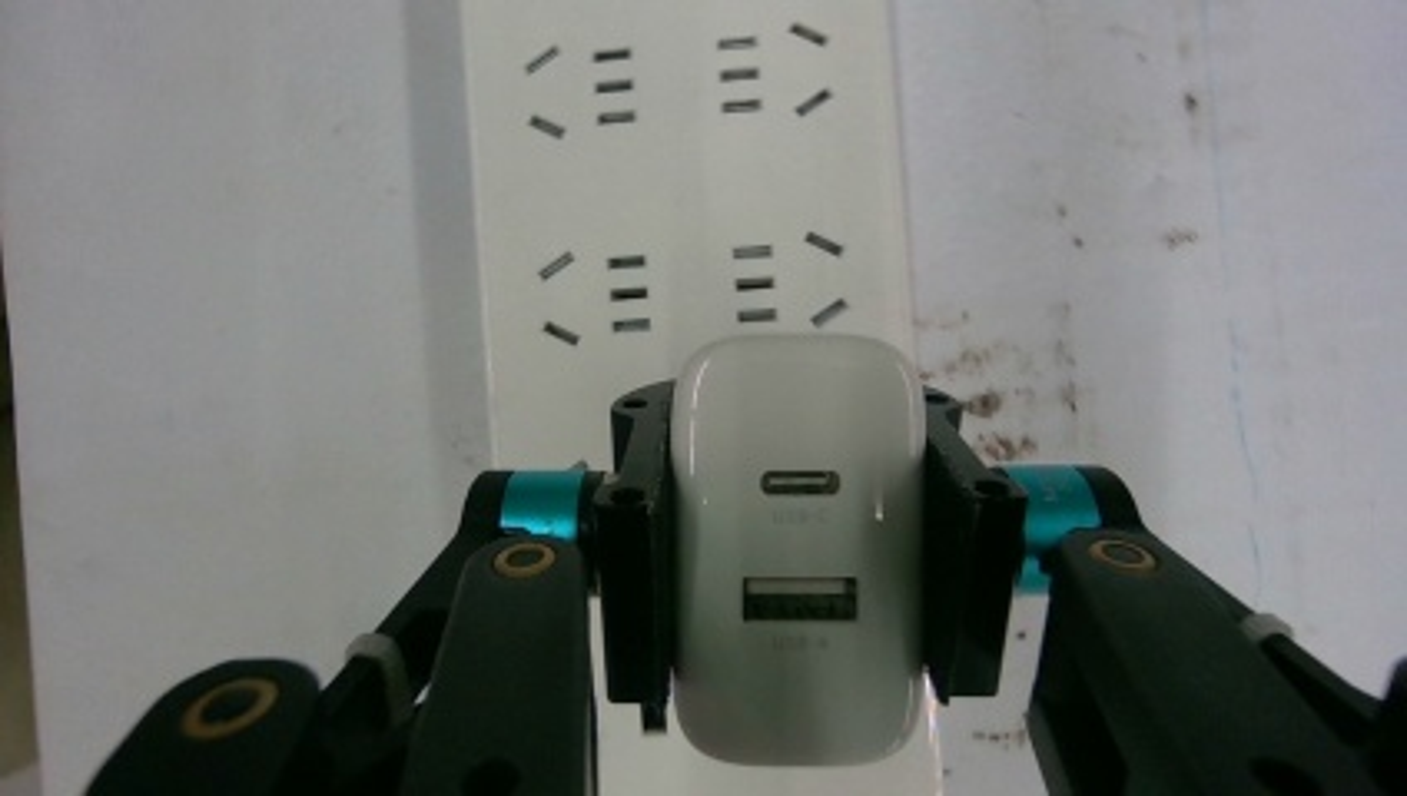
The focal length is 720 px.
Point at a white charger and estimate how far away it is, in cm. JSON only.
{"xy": [798, 562], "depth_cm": 8.6}
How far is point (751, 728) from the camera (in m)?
0.088
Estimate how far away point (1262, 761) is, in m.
0.048
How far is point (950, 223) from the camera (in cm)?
17.0
